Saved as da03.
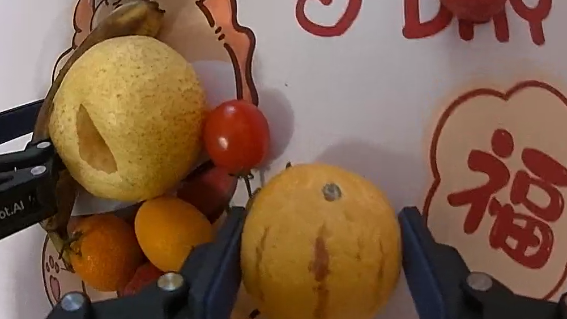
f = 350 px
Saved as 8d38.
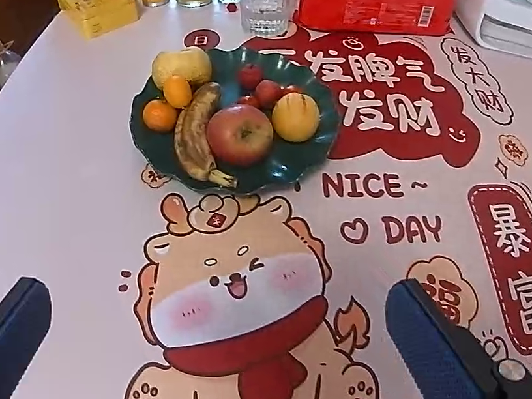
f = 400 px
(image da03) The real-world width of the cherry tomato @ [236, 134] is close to 2.8 centimetres.
